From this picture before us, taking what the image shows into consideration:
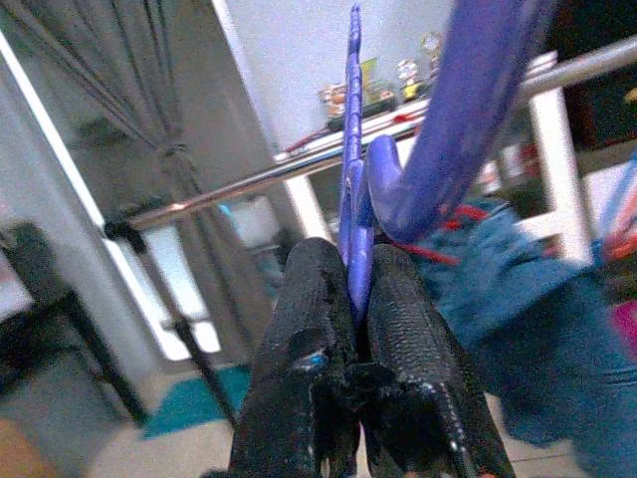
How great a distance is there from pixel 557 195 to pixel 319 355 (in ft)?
3.522

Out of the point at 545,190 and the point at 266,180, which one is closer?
the point at 266,180

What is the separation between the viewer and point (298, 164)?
461 millimetres

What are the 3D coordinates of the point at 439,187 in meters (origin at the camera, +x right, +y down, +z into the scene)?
(0.021, -0.008, 0.069)

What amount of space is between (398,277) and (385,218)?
0.017m

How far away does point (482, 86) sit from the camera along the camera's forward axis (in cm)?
6.9

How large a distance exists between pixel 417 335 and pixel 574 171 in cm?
109.5

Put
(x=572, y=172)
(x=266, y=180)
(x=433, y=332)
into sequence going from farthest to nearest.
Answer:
1. (x=572, y=172)
2. (x=266, y=180)
3. (x=433, y=332)

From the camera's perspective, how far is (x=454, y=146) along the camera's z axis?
70 mm

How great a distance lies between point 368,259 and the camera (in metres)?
0.079

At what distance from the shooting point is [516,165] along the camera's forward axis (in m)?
1.016

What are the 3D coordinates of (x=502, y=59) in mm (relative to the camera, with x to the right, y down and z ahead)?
(32, -30, 68)

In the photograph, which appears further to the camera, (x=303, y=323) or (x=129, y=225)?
(x=129, y=225)

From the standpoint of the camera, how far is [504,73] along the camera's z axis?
69 mm

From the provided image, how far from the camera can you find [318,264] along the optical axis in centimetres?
7.8

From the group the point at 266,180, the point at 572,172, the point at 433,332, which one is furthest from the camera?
the point at 572,172

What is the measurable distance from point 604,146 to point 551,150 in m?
0.137

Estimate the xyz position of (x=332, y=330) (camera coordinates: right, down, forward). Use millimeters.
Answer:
(3, 15, 63)

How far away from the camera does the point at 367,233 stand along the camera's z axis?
3.19 inches

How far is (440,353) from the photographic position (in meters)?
0.061

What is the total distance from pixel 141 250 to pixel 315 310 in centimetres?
64.3

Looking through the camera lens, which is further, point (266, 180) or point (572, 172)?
point (572, 172)

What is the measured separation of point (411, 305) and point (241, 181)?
0.466 m
